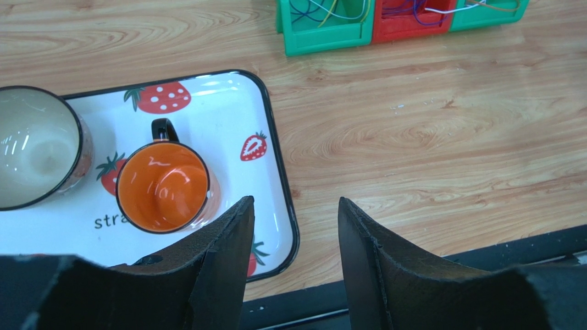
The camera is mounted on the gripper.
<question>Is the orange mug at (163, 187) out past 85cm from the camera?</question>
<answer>no</answer>
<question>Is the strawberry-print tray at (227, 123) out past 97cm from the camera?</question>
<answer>no</answer>
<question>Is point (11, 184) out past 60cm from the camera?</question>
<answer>no</answer>
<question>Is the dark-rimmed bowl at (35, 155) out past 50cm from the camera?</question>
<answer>no</answer>
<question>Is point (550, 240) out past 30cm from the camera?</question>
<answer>yes</answer>
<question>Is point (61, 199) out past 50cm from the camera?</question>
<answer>no</answer>
